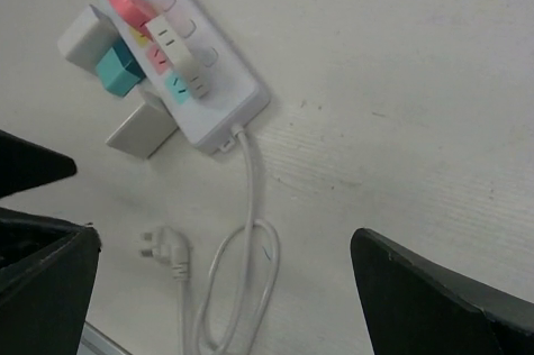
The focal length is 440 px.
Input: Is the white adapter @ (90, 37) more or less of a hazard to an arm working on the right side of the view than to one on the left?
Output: less
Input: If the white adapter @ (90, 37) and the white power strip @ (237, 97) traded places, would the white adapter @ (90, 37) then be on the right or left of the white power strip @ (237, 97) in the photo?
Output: right
